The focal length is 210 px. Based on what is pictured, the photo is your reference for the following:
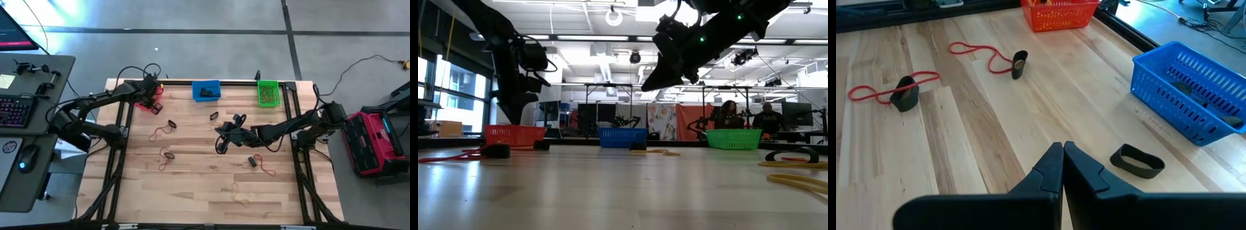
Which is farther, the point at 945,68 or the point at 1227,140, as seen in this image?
the point at 945,68

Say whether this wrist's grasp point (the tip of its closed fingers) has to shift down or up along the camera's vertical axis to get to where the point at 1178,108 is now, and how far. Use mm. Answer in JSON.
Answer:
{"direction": "up", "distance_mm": 27}

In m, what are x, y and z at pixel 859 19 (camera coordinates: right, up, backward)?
(-0.345, 0.178, -0.383)

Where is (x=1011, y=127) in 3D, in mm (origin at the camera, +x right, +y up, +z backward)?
(-43, -16, -272)

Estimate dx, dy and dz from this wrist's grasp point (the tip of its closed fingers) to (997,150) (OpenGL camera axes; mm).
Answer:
(-67, -25, -138)

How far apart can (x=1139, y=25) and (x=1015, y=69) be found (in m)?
2.504

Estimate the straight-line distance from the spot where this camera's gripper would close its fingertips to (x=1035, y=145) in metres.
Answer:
0.150

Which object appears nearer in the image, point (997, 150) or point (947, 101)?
point (997, 150)

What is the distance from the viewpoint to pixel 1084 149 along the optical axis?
25.8 centimetres

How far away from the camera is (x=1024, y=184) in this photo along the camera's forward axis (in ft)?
0.203

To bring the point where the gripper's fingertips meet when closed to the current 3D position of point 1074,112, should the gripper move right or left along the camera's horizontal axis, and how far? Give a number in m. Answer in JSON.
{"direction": "right", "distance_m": 0.031}

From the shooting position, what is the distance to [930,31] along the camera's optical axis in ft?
1.333

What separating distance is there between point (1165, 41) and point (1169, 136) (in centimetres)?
230.9

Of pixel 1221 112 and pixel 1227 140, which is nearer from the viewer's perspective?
pixel 1227 140

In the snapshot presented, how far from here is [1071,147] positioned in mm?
96

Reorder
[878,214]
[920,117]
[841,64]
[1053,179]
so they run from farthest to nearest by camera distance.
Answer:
1. [841,64]
2. [920,117]
3. [878,214]
4. [1053,179]

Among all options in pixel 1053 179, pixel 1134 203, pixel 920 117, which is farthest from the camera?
pixel 920 117

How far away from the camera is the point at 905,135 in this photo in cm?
25.1

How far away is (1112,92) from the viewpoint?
330 mm

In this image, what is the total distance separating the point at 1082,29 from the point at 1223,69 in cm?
26.7

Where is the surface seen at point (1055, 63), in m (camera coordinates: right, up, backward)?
(0.018, 0.091, -0.368)

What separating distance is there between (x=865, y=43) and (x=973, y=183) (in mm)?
350

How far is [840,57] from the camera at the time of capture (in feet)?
1.102

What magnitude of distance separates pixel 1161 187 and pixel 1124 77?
0.193 metres

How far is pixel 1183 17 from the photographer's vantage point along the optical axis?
8.515 feet

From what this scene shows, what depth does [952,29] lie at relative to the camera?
42.0 cm

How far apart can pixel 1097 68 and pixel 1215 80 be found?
0.176 m
